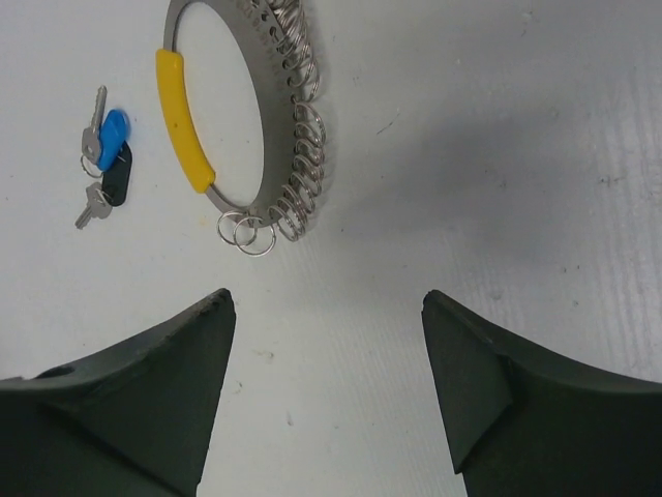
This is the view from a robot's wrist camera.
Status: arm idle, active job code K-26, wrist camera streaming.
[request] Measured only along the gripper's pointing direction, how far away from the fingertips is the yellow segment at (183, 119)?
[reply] around 12.3 cm
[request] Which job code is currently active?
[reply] Job code K-26
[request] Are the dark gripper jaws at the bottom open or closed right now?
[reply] Open, with a gap between
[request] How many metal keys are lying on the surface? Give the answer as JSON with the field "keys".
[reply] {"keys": 2}
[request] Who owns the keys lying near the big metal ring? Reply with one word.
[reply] Unknown
